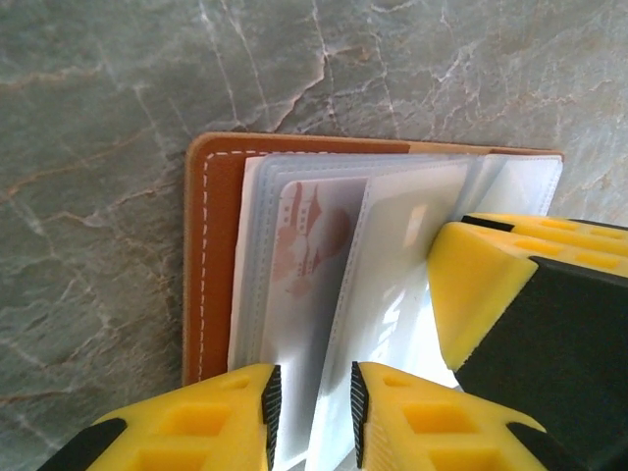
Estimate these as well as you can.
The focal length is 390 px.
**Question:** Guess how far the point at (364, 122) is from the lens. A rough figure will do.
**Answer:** Around 9 centimeters.

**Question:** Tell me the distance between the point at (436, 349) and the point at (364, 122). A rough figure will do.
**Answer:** Estimated: 11 centimeters.

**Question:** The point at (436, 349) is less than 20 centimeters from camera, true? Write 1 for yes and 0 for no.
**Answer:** 1

